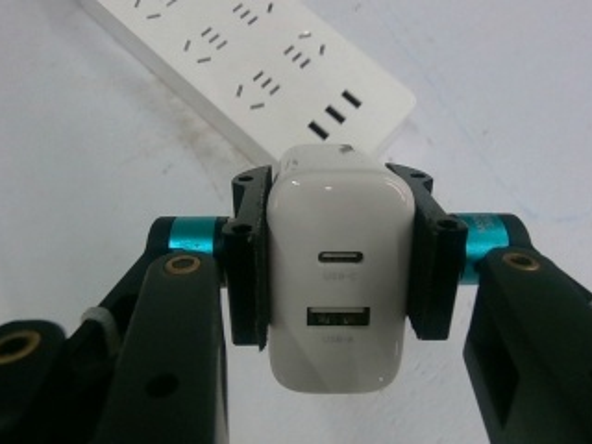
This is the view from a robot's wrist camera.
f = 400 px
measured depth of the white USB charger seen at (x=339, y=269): 0.091 metres.
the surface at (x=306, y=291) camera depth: 0.094 metres.
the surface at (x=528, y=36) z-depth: 0.288 metres.
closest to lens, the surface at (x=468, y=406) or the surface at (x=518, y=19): The surface at (x=468, y=406).
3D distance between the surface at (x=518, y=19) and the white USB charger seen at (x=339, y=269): 0.298 metres.
